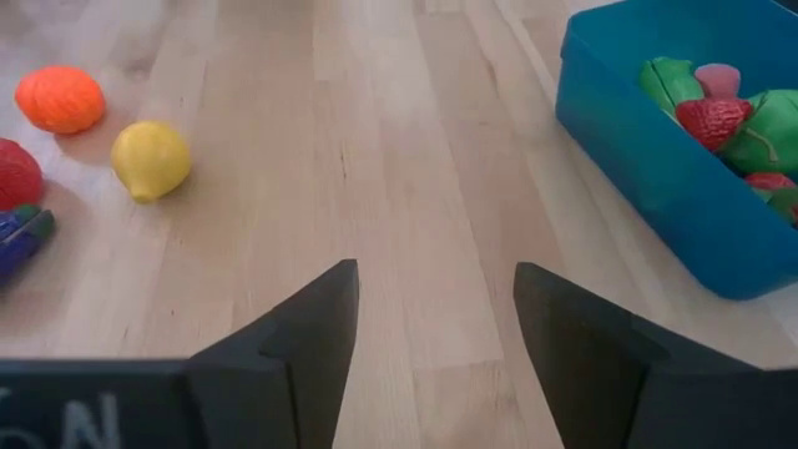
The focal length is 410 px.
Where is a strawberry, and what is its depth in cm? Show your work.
Position in the image: (711, 117)
Edges: (698, 100), (735, 131)
Size in pixels = sqrt((735 - 698)^2 + (131 - 100)^2) = 48 px
Physical size ≈ 2.6 cm
Distance = focal length * physical size / size in pixels = 410 * 2.6 / 48 = 22.2 cm
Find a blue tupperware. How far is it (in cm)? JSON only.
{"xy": [732, 241], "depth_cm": 19.2}
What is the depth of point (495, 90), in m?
0.317
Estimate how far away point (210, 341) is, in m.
0.216
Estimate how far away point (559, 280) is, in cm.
9.3
